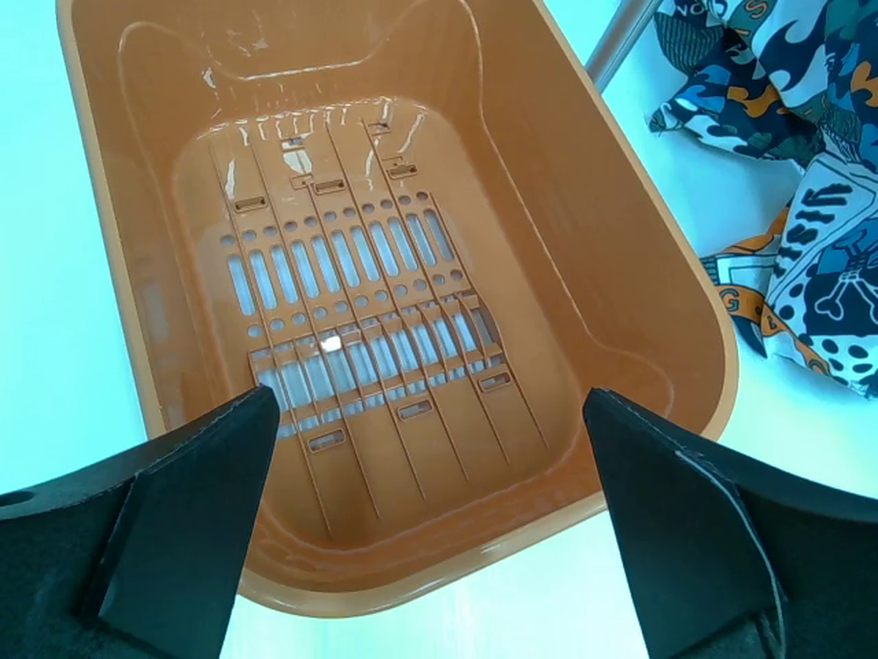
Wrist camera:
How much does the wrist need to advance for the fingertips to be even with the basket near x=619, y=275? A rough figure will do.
6 inches.

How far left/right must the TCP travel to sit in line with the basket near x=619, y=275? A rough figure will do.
4 inches right.

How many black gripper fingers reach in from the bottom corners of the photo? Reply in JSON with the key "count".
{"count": 2}

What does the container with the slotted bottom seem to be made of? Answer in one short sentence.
It seems to be made of plastic.

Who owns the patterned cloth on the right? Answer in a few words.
Can't tell from the photo.

